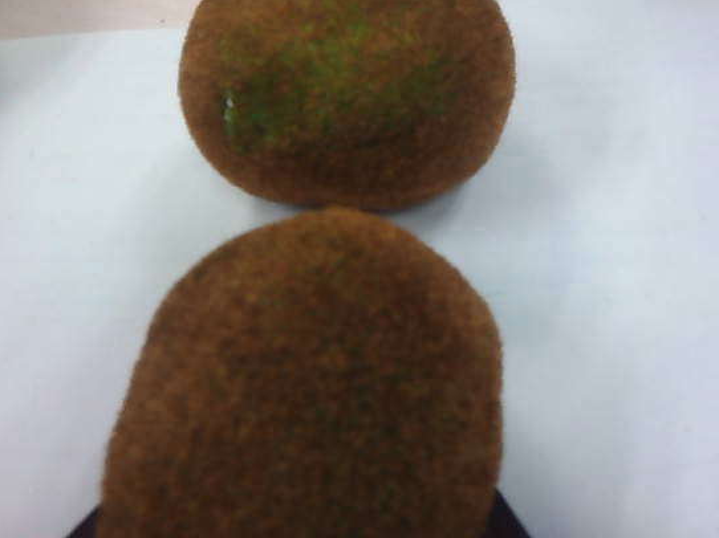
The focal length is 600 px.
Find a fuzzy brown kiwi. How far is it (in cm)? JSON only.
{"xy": [312, 403], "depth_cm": 7.2}
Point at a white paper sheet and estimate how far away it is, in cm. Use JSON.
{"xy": [616, 233], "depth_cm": 13.3}
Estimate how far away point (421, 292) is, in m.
0.08
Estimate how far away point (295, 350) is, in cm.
7.4
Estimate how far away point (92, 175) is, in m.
0.17
